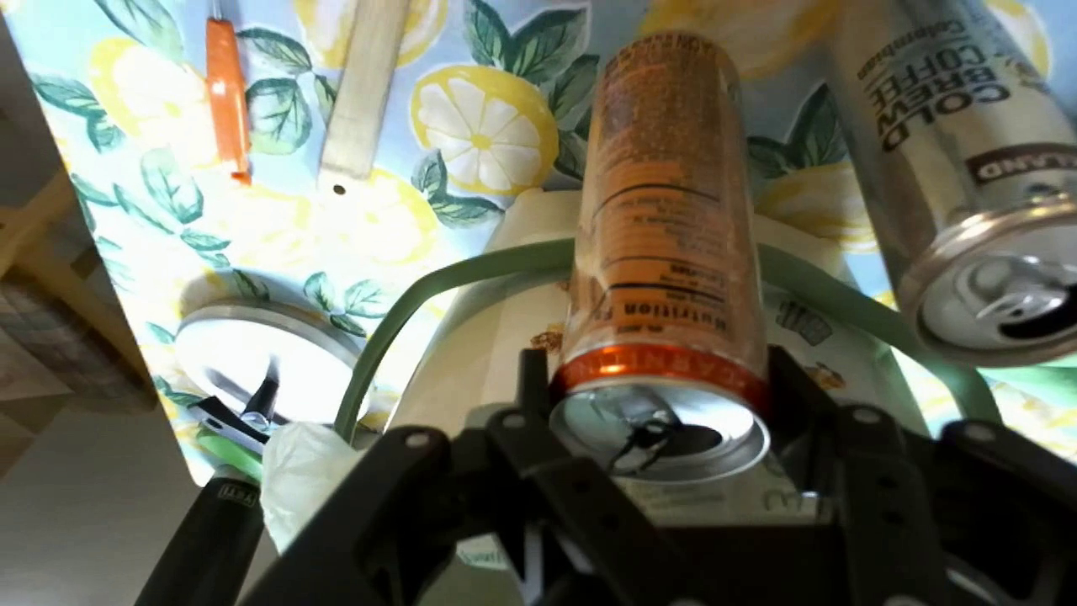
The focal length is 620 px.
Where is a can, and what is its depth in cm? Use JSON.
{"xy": [660, 375], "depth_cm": 13.5}
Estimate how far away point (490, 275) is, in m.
0.27
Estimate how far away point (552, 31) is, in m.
0.27
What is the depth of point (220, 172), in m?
0.36
